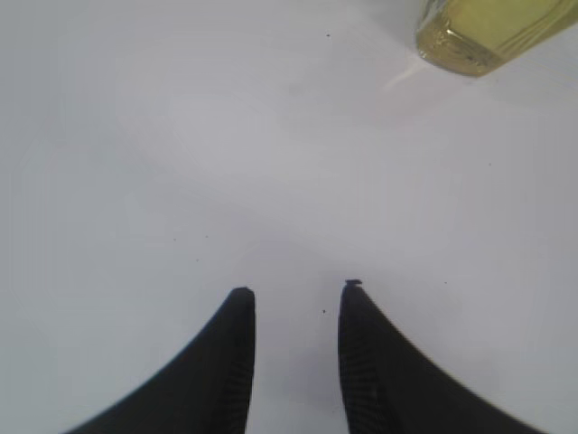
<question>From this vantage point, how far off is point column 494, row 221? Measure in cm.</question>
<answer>about 30.6 cm</answer>
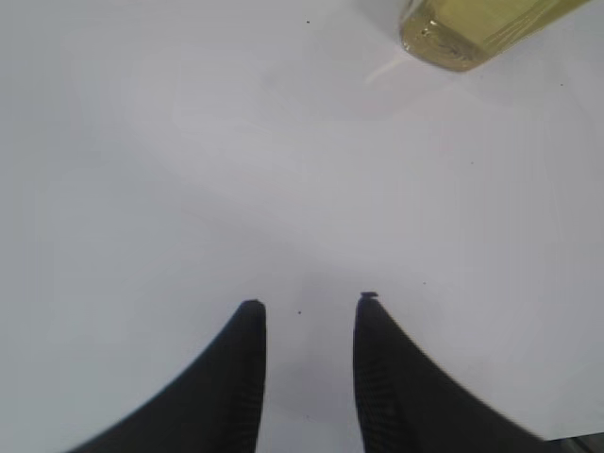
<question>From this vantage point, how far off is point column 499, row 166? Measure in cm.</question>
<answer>about 31.0 cm</answer>
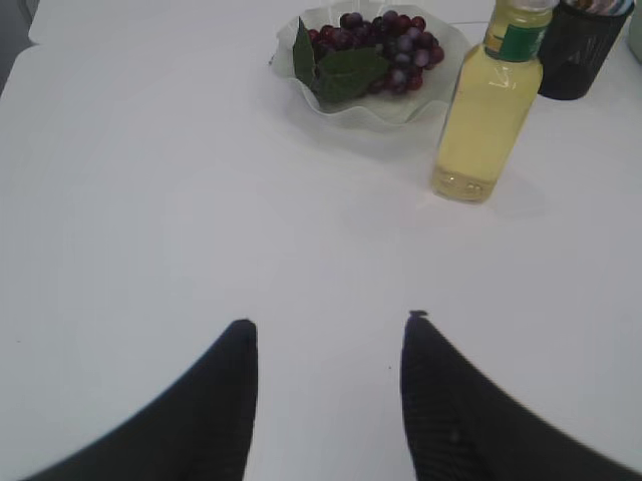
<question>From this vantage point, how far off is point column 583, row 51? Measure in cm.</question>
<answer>about 51.4 cm</answer>
